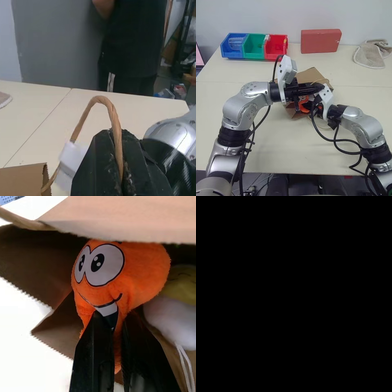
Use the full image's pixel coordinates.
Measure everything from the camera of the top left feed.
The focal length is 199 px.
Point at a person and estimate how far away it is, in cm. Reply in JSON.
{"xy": [134, 45], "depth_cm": 85.8}
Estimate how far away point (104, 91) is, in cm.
101.1
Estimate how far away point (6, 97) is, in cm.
59.9
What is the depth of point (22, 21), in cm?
91.3
